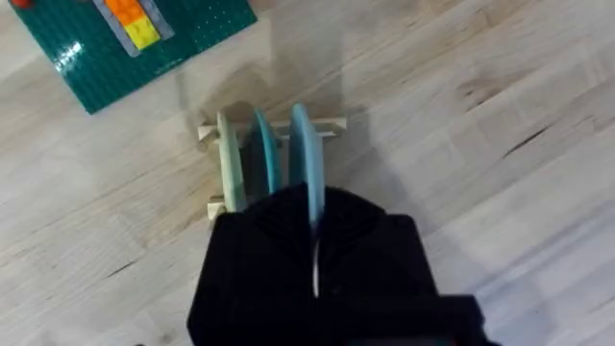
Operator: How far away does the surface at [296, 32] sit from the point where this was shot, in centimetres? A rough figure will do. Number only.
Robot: 30
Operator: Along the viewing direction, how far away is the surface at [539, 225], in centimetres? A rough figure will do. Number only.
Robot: 37
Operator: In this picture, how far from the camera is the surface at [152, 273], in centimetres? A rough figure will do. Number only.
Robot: 33
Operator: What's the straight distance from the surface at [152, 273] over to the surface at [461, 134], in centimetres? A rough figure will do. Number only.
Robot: 32
